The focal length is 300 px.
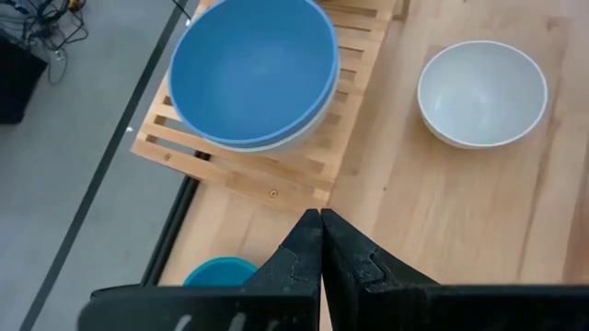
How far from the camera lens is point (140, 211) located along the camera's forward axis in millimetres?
1520

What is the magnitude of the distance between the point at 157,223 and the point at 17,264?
0.888 m

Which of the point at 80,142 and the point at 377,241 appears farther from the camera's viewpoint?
the point at 80,142

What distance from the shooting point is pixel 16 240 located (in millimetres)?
1665

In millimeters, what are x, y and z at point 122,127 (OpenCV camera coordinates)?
(-991, -234, 1684)

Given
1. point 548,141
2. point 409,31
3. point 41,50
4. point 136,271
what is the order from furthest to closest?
point 41,50 → point 136,271 → point 409,31 → point 548,141

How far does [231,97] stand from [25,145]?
2234mm

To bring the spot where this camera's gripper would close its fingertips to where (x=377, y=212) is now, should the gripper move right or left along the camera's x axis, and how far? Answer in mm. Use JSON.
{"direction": "right", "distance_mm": 109}

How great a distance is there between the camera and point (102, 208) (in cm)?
158.3

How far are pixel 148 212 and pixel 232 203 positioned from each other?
1207 mm

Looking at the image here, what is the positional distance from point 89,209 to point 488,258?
183.5 cm

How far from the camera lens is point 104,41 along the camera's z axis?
189.1 centimetres

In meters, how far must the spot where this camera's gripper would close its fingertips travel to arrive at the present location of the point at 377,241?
0.351

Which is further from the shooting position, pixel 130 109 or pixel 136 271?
pixel 130 109

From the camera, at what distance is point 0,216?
5.690 feet

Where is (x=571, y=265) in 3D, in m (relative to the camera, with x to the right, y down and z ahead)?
(0.346, 0.123, 0.373)

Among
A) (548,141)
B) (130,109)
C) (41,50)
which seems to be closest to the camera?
(548,141)

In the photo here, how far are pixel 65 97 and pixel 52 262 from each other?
0.997 m

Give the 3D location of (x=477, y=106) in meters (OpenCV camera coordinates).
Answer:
(0.262, -0.090, 0.430)

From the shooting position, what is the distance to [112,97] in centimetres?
175.8

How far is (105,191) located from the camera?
1.604 meters

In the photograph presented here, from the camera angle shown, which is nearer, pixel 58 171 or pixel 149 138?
pixel 149 138

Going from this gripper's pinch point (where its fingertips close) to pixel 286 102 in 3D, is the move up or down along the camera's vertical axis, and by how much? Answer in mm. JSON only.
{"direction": "up", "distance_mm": 81}

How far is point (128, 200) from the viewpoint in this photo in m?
1.554

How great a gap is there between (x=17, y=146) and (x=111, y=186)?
0.811 metres

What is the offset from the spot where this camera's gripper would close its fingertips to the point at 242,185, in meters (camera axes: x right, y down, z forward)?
(-0.069, -0.001, 0.211)

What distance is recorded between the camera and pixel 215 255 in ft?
1.590
